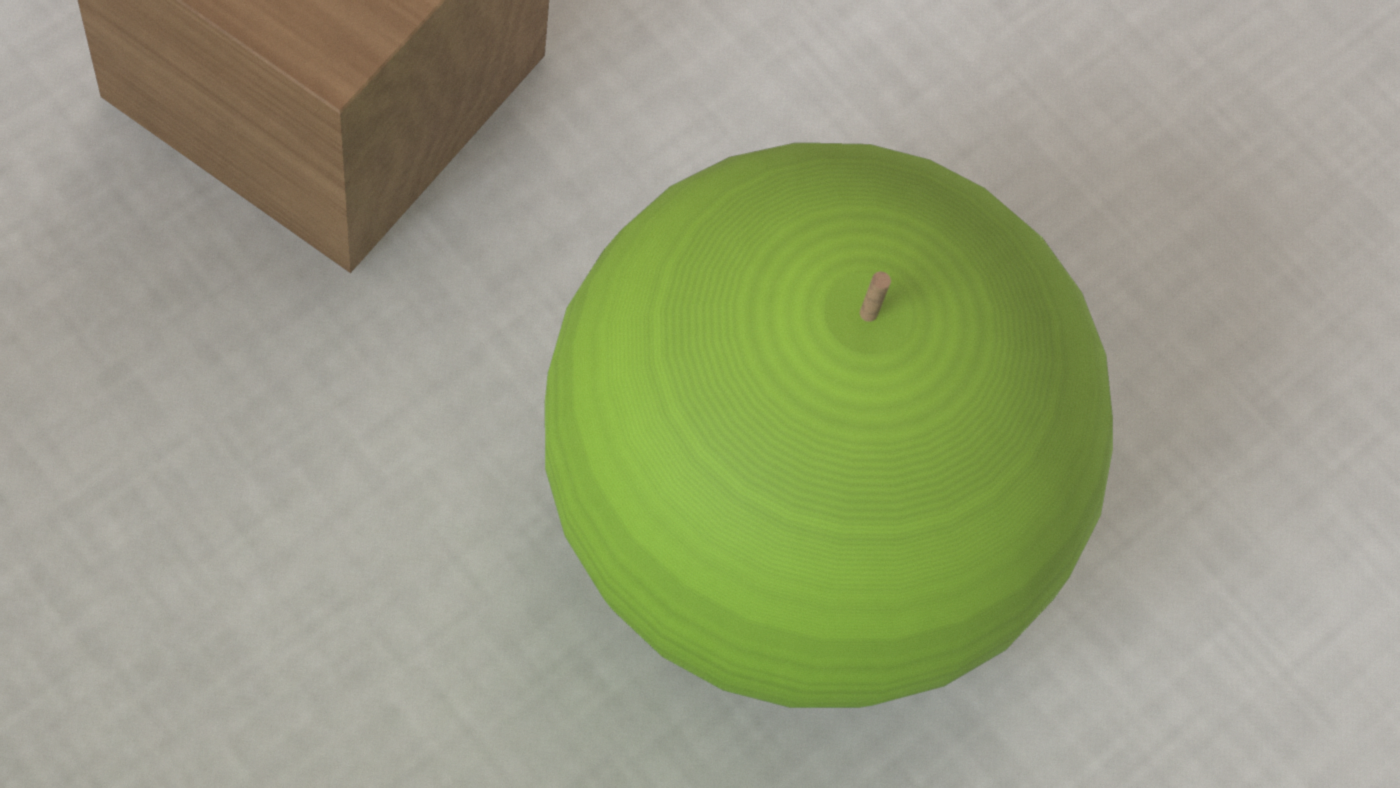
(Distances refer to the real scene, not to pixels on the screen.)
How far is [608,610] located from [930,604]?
74 millimetres

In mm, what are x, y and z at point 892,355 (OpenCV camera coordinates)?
(26, -5, 333)

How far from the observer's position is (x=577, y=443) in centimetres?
34.9

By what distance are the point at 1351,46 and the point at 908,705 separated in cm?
15.3

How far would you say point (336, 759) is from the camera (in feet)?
1.256

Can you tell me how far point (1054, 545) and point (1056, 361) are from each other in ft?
0.085

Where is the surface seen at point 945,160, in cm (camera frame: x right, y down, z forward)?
(4.3, -4.1, 43.6)

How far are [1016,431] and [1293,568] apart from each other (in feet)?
0.313

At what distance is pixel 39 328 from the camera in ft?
1.333

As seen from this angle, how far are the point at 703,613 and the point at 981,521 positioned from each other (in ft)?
0.133

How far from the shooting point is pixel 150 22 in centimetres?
38.4

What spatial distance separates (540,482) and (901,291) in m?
0.090

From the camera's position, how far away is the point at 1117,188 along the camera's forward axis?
1.434 ft

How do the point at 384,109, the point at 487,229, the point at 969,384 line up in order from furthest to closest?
the point at 487,229 → the point at 384,109 → the point at 969,384

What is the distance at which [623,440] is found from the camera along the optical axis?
0.341 meters

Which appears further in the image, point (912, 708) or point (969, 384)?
point (912, 708)

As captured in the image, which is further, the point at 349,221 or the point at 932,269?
the point at 349,221

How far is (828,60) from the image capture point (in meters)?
0.442

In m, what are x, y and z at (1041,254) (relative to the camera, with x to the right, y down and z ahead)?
(0.049, -0.020, 0.356)

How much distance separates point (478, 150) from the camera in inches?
16.83

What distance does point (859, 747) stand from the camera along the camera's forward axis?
392 millimetres

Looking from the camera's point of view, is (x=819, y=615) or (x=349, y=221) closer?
(x=819, y=615)

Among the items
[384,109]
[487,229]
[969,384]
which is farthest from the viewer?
[487,229]
